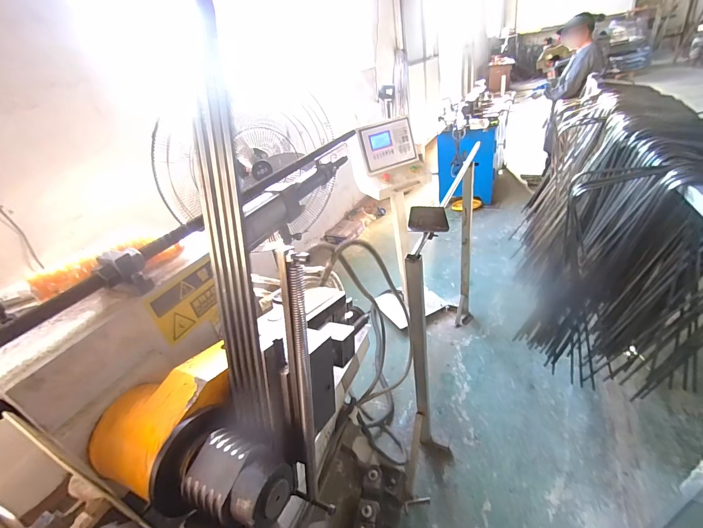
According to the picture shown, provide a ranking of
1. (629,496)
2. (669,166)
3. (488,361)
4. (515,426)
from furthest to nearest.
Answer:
1. (488,361)
2. (515,426)
3. (629,496)
4. (669,166)

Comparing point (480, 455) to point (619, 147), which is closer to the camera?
point (619, 147)

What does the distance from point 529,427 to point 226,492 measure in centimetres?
161.0

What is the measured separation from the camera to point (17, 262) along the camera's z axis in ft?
5.069

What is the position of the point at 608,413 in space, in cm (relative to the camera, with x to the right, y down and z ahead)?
(117.3, 68.1, 152.1)

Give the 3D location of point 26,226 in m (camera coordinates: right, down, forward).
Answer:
(-1.398, -0.160, 1.436)

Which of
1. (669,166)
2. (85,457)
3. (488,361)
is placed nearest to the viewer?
(85,457)

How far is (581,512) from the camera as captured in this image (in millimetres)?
1243

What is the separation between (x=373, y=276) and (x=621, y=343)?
1349 mm

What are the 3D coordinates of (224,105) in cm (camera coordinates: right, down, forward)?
(-50.3, -62.7, 132.3)

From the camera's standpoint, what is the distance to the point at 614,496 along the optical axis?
1266mm

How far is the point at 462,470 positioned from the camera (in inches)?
56.09

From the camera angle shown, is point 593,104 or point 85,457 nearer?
point 85,457

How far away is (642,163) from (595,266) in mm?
381

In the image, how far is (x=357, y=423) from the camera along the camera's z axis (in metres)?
1.353

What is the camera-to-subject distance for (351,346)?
62.5 cm

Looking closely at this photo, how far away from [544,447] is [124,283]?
1.709 metres

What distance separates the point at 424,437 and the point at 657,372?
3.203ft

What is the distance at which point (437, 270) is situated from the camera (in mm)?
2763

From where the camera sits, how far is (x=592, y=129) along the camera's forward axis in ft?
5.674

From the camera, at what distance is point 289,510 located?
1048mm

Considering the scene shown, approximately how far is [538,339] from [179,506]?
1.614 metres

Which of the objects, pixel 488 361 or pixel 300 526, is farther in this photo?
pixel 488 361
